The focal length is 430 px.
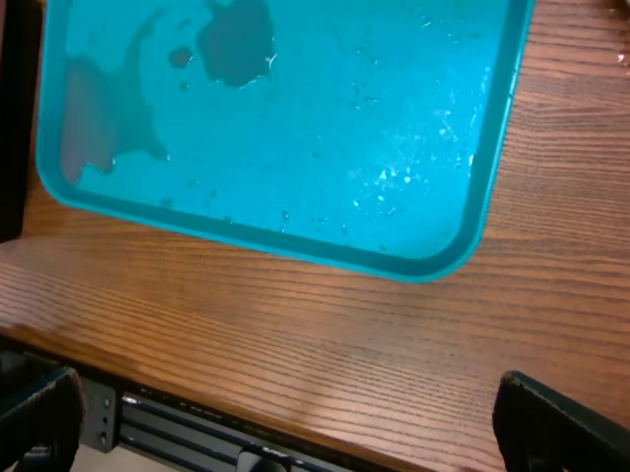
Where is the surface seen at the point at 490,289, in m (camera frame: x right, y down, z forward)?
(0.127, 0.039, 0.321)

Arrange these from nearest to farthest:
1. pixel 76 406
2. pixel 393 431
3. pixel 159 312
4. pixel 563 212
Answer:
pixel 76 406
pixel 563 212
pixel 393 431
pixel 159 312

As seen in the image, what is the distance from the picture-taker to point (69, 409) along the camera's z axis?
0.09m

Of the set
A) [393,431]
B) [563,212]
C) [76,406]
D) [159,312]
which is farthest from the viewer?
[159,312]

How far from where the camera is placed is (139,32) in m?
0.38

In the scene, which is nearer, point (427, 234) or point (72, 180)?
point (427, 234)

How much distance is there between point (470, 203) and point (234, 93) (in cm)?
20.8

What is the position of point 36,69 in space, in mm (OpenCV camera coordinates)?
(-277, -166, 407)

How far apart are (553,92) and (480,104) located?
0.150 ft

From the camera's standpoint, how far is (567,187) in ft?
0.99

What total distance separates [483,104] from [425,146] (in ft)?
0.16

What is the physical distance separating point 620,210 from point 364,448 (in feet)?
0.85

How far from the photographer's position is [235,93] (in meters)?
0.36

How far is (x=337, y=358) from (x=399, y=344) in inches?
2.08

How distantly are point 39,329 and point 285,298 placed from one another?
0.29 metres

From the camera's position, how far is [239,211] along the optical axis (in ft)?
1.20

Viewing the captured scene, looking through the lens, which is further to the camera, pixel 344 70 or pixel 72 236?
pixel 72 236

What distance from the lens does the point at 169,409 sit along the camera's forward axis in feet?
1.29

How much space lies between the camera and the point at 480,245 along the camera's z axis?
321mm

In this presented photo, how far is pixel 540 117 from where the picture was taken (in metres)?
0.30

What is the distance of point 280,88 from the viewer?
0.35 m

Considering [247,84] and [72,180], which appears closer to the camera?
[247,84]

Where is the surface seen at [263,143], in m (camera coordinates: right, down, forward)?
(-0.043, -0.076, 0.355)
